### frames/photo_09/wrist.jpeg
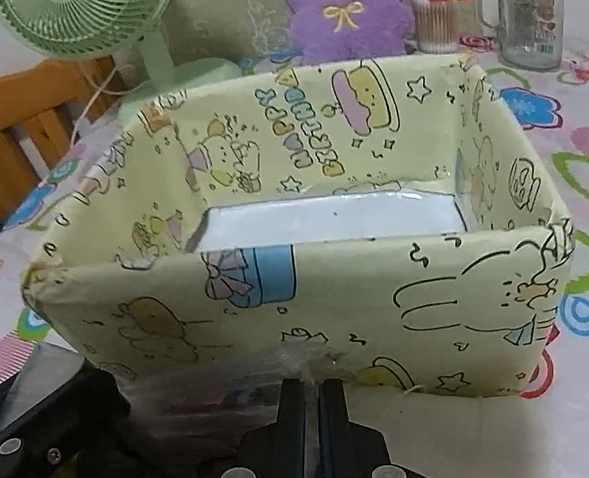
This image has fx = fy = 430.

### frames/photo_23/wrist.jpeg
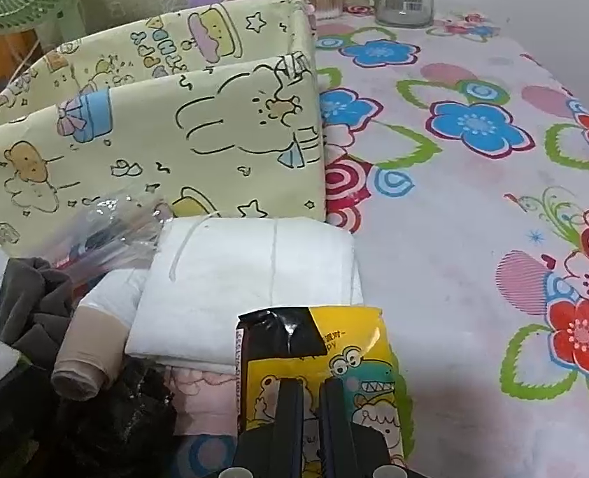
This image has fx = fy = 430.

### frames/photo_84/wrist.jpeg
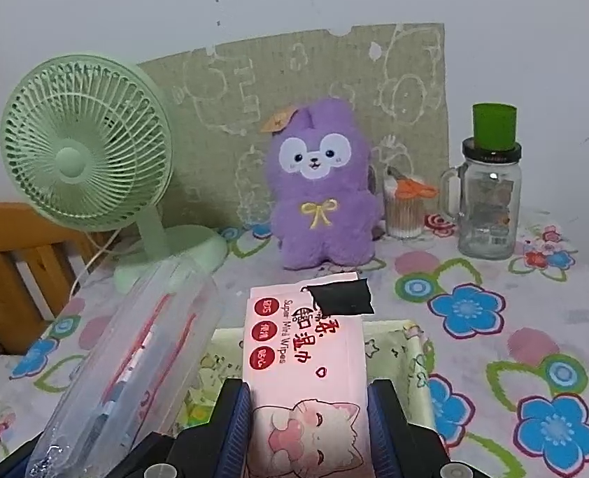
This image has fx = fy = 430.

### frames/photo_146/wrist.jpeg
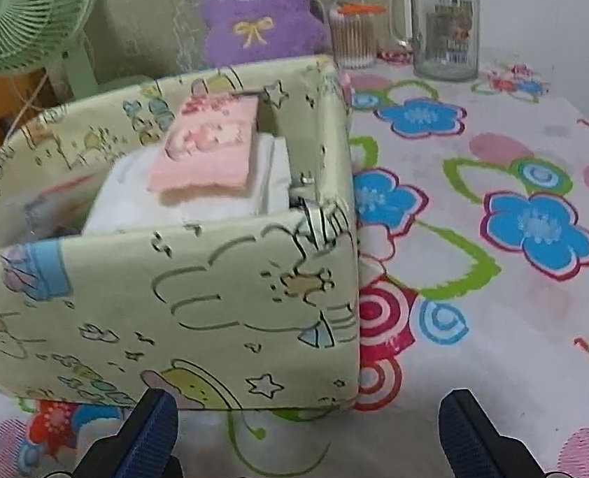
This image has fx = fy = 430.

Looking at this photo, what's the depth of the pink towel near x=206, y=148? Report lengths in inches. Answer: 6.8
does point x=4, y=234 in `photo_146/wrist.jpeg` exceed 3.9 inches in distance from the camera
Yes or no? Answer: yes
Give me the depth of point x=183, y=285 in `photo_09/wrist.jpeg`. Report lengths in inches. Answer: 4.9
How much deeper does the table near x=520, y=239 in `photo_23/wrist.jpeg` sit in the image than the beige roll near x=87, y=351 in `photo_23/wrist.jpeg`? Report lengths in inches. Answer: 2.5
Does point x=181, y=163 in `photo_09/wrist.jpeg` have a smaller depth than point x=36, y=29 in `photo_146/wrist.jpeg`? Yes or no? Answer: yes
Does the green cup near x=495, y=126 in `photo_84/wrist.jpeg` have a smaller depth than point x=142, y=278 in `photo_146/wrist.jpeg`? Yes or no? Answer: no
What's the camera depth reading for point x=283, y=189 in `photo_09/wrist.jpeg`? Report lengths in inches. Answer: 10.9
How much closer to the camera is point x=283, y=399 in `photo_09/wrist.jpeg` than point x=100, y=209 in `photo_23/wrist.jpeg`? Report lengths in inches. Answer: 3.8
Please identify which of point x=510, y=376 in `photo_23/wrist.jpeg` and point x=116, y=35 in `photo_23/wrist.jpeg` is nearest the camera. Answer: point x=510, y=376 in `photo_23/wrist.jpeg`
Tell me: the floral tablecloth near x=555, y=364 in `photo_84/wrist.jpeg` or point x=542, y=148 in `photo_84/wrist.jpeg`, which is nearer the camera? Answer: floral tablecloth near x=555, y=364 in `photo_84/wrist.jpeg`
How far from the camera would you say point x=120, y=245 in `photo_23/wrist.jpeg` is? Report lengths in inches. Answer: 7.7
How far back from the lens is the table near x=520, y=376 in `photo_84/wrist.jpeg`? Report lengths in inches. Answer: 13.0
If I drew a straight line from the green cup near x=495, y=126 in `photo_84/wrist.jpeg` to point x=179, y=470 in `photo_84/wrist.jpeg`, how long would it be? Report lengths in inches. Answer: 18.2
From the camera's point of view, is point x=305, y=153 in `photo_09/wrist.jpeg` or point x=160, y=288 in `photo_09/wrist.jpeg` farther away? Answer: point x=305, y=153 in `photo_09/wrist.jpeg`
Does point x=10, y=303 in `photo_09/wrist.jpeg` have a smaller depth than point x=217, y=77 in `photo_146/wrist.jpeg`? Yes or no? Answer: no
